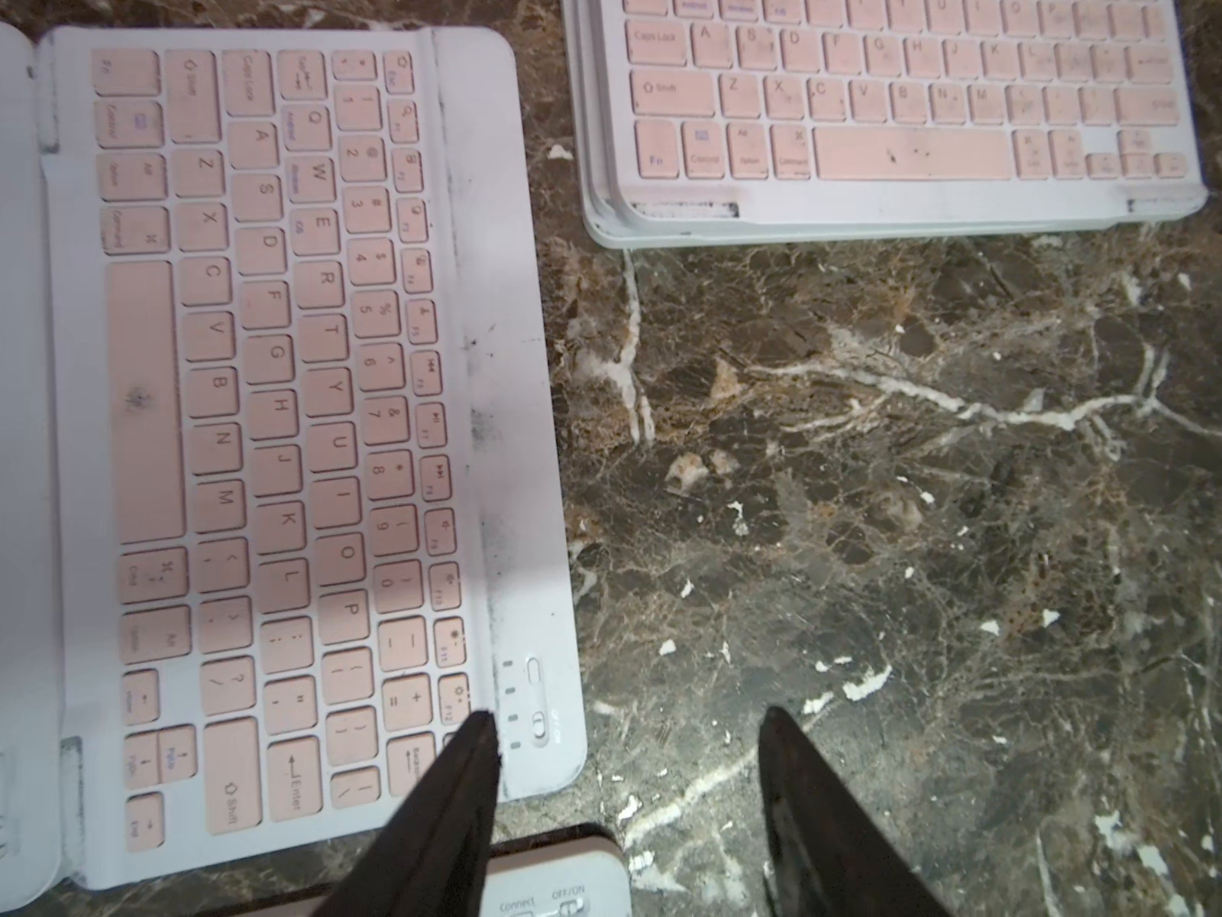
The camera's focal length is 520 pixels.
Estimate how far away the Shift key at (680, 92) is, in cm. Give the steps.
True span ~ 3.0 cm
Endpoints: (632, 91), (713, 94)
Span in the image = sqrt((713 - 632)**2 + (94 - 91)**2) = 81 px
Distance = focal length * true span / span in the image = 520 * 3.0 / 81 = 19.3 cm
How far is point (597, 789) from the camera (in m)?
0.176
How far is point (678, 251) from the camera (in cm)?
19.8
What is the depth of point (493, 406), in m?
0.175
